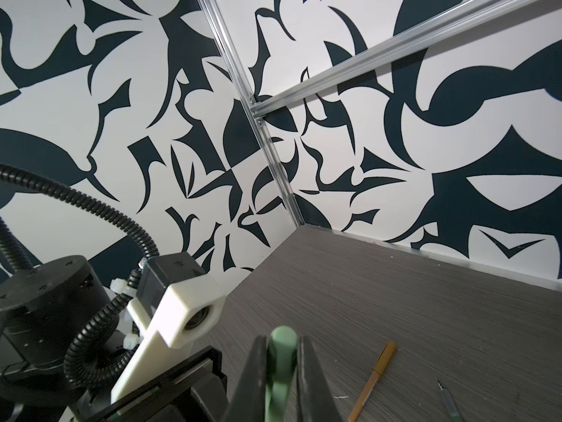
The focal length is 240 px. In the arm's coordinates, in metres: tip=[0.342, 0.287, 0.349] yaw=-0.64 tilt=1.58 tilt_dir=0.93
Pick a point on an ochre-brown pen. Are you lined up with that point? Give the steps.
Ochre-brown pen: at (372, 380)
Where the gripper would land, going straight down: (278, 348)
Error right in the image ~ 0.019 m
Error up in the image ~ 0.162 m, ignoring height (the point only appears below the landing spot because of the viewpoint)
Image right, in the arm's axes = (cos(yaw), sin(yaw)) = (cos(-0.64), sin(-0.64)) = (0.802, -0.597)
Image up, in the arm's axes = (-sin(yaw), cos(yaw)) = (0.597, 0.802)
Move = error right * image right + error up * image up = 0.019 * (0.802, -0.597) + 0.162 * (0.597, 0.802) = (0.112, 0.119) m
New position = tip + move = (0.342, 0.287) + (0.112, 0.119) = (0.454, 0.406) m
Length of the move = sqrt(0.112**2 + 0.119**2) = 0.163 m
Lined up (within 0.02 m)? 0.163 >= 0.02, so no
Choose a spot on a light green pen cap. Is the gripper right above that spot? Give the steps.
Light green pen cap: at (282, 351)
Where the gripper would land, going straight down: (278, 348)
Error right in the image ~ 0.005 m
Error up in the image ~ -0.007 m
Image right, in the arm's axes = (cos(yaw), sin(yaw)) = (cos(-0.64), sin(-0.64)) = (0.802, -0.597)
Image up, in the arm's axes = (-sin(yaw), cos(yaw)) = (0.597, 0.802)
Move = error right * image right + error up * image up = 0.005 * (0.802, -0.597) + (-0.007) * (0.597, 0.802) = (0.000, -0.009) m
New position = tip + move = (0.342, 0.287) + (0.000, -0.009) = (0.342, 0.278) m
Length of the move = sqrt(0.000**2 + (-0.009)**2) = 0.009 m
Lined up (within 0.02 m)? 0.009 < 0.02, so yes
